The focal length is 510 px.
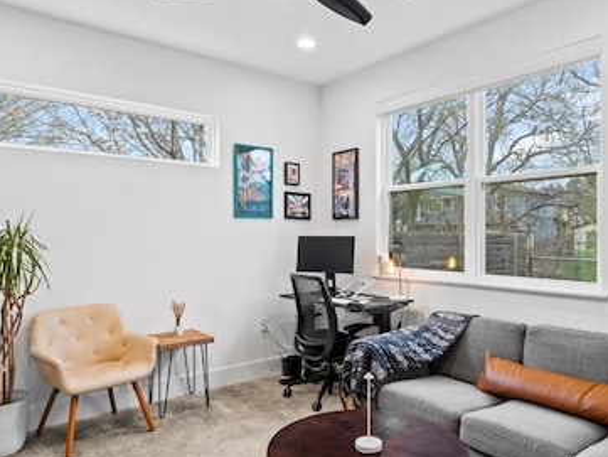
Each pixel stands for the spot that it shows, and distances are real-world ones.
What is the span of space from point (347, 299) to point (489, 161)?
5.00ft

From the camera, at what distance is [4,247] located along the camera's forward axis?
319 centimetres

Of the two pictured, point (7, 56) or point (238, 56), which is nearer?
point (7, 56)

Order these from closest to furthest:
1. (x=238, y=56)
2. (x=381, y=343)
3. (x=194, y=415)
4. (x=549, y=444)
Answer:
1. (x=549, y=444)
2. (x=381, y=343)
3. (x=194, y=415)
4. (x=238, y=56)

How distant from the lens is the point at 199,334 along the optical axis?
13.4ft

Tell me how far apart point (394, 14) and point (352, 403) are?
8.96 feet

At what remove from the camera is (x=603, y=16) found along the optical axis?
294cm

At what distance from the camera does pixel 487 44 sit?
360cm

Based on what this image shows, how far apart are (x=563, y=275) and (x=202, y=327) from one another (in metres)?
2.84

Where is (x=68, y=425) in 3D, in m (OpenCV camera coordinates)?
(-1.51, 1.28, 3.36)

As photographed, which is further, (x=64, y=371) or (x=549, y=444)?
(x=64, y=371)

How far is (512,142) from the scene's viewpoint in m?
3.59

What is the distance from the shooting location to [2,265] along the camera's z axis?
3.16 m

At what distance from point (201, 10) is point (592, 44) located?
2495mm

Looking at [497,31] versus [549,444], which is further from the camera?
[497,31]

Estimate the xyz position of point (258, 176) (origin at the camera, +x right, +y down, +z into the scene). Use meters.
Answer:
(-0.40, -0.47, 4.73)

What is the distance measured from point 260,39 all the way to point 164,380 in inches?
109

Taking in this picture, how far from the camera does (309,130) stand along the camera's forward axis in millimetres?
5089

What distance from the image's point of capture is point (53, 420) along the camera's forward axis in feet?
11.9

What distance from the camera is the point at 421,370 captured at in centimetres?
322

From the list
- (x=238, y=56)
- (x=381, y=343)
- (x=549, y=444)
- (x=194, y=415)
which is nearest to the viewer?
(x=549, y=444)

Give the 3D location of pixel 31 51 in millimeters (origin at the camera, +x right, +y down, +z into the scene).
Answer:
(-1849, -1201, 3651)

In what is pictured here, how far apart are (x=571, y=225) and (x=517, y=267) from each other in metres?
0.48
